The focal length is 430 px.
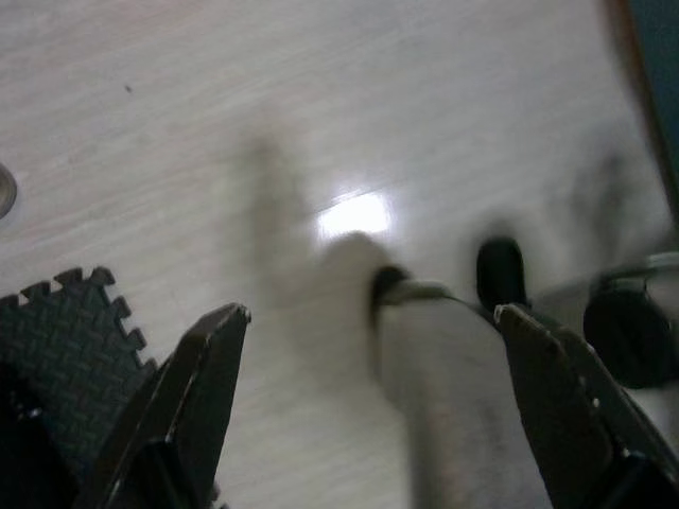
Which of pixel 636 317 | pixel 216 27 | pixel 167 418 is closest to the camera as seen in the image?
pixel 167 418

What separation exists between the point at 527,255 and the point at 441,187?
16.3cm

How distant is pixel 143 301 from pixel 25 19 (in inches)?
15.94

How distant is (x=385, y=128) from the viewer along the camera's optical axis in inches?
23.38

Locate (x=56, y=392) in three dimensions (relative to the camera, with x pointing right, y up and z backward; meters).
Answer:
(-0.408, -0.198, -0.605)

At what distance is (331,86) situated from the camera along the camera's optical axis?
58.3 centimetres

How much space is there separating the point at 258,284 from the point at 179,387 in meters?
0.545

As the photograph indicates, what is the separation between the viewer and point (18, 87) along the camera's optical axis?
0.575 meters

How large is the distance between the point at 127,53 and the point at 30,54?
0.423 ft

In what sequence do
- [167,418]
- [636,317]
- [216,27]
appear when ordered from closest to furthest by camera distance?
[167,418] < [636,317] < [216,27]

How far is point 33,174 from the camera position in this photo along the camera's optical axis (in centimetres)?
58.8

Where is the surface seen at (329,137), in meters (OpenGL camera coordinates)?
(-0.022, 0.158, -0.592)

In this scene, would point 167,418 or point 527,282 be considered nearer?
point 167,418

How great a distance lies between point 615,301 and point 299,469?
0.503 m

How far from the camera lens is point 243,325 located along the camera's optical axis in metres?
0.106

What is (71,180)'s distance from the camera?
0.591 metres

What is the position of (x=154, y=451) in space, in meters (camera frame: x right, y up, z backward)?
(-0.029, -0.031, -0.066)

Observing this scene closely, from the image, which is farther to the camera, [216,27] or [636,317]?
[216,27]

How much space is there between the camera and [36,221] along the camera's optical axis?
59.6 cm

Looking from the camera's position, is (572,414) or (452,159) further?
(452,159)

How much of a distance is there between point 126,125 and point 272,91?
0.669 feet

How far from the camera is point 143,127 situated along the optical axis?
585 millimetres

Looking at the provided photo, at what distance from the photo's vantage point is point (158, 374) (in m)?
0.079
